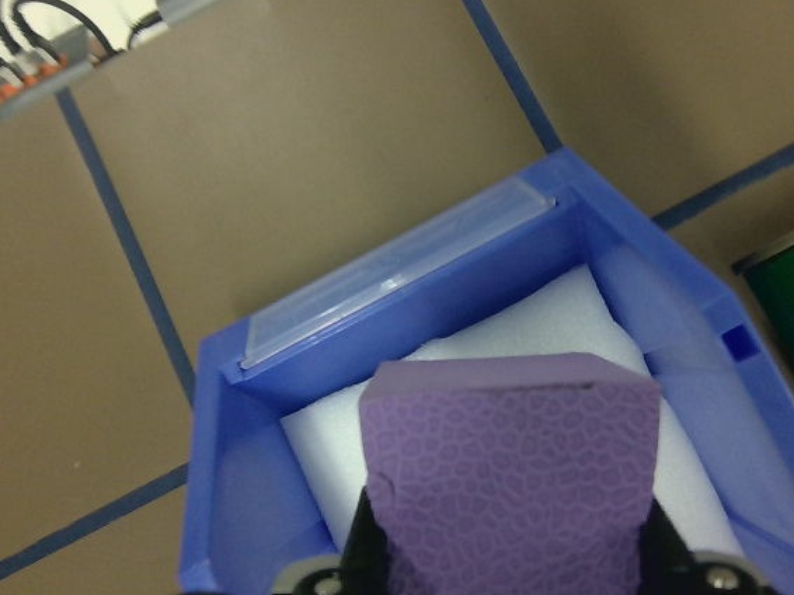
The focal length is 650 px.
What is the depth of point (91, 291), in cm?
41.5
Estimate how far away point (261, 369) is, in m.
0.327
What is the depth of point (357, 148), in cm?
41.4
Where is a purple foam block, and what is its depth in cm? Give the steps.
Position in the image: (512, 463)
Opposite edges: (368, 487), (651, 487)
Size in pixels = 651 - 368 = 283 px
Physical size: about 5.8 cm
Depth = focal length * physical size / size in pixels = 650 * 5.8 / 283 = 13.3 cm
